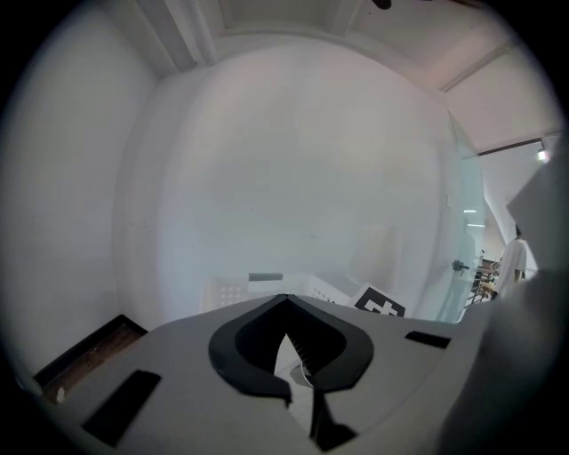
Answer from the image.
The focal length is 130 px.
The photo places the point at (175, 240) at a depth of 547 mm.
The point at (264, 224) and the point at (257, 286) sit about 312 mm from each other.
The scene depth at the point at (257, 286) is 283 mm.
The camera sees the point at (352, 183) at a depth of 561 mm.
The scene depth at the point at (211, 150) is 526 mm.
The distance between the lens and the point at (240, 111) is 517 mm.
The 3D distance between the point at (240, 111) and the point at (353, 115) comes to 578 mm.
